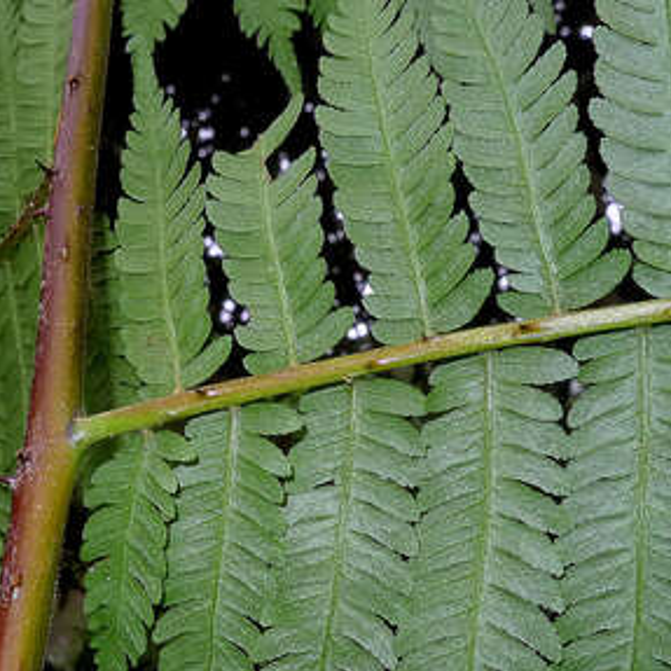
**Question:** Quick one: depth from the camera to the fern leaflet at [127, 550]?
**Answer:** 0.229 m.

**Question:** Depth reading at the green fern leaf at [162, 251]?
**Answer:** 0.232 m.

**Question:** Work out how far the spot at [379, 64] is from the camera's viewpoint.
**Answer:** 0.218 m.

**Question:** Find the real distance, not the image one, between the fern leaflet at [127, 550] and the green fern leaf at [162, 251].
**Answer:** 0.057 m.

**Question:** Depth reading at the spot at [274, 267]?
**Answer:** 0.226 m.

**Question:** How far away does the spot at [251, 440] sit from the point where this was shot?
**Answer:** 0.227 m.

